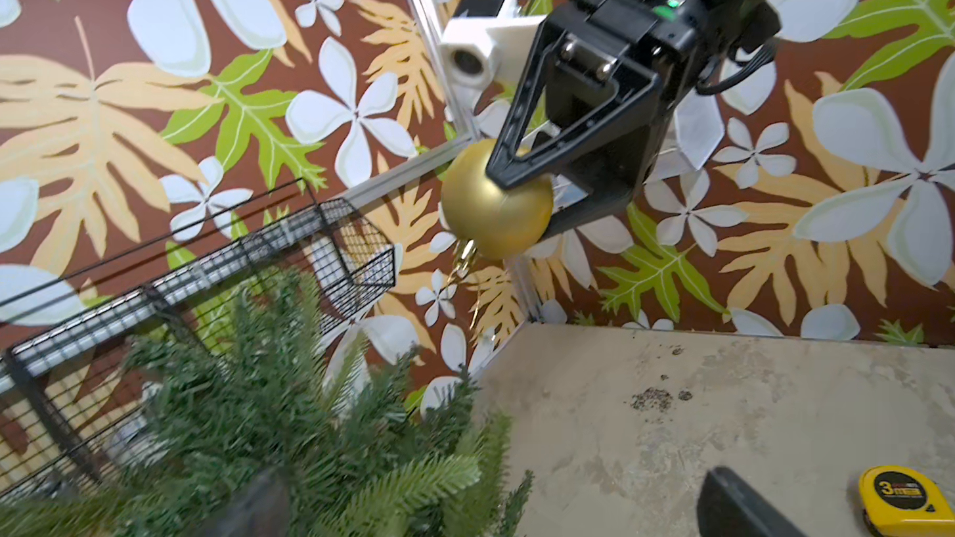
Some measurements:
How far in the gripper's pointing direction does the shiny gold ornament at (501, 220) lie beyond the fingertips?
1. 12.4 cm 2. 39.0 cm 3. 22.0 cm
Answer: 1. 12.4 cm
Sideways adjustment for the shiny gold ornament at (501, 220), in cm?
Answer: 0.2 cm to the right
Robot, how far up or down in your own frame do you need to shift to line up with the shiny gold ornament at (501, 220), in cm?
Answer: 0.6 cm up
